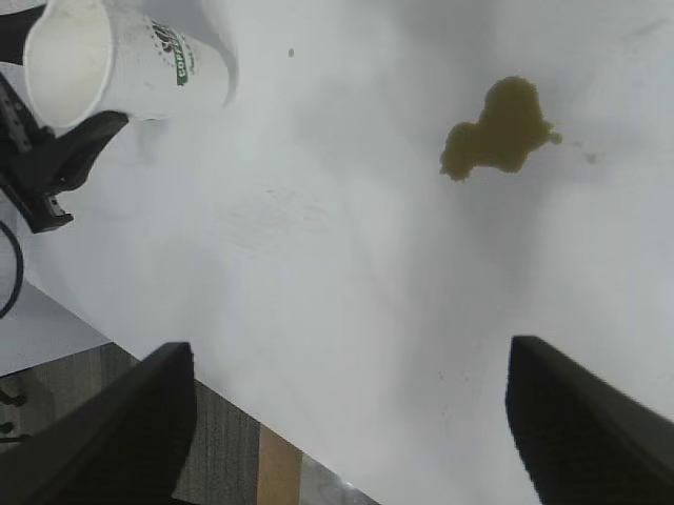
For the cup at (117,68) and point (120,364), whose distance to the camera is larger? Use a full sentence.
Out of the cup at (117,68) and point (120,364), the one further from the camera is point (120,364).
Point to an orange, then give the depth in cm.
I can't find the orange in this picture.
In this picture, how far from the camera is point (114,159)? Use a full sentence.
The range from the camera to point (114,159) is 56.2 centimeters.
